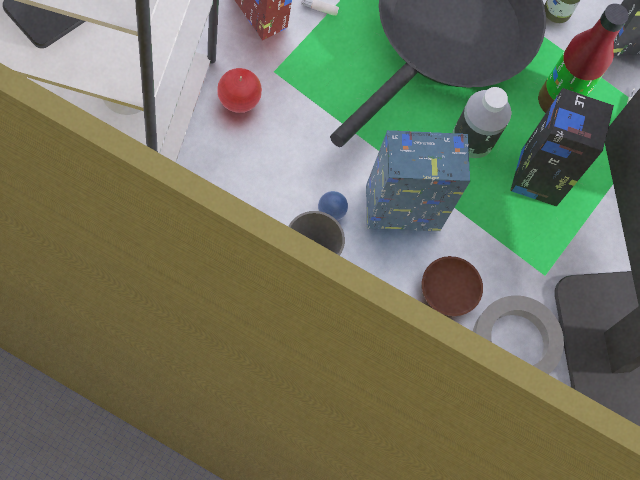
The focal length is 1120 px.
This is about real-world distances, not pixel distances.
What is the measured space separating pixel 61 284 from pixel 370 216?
403mm

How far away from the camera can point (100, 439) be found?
6.717 feet

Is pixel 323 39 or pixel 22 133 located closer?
pixel 22 133

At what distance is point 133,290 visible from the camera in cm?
121.3

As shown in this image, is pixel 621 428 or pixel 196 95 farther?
pixel 196 95

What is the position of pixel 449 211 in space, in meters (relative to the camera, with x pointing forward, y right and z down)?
(1.439, 0.166, -0.037)

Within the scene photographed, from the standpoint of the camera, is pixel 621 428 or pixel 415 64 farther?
pixel 415 64

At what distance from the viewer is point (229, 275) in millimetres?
993

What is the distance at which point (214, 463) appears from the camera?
193.9cm

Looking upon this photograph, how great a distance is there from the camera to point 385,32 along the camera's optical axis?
5.090ft

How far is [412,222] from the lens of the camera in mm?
1475

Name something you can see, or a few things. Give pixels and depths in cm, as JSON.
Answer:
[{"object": "plug", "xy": [321, 6], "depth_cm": 159.3}]

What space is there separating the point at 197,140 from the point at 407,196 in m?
0.310

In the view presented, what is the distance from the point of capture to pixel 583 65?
4.770 feet

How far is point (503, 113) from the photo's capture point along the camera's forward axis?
4.801 feet

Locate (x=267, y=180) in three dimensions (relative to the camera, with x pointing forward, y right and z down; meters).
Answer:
(1.505, -0.070, -0.080)

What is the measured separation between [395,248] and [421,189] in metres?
0.144

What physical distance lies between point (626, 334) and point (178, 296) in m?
0.591
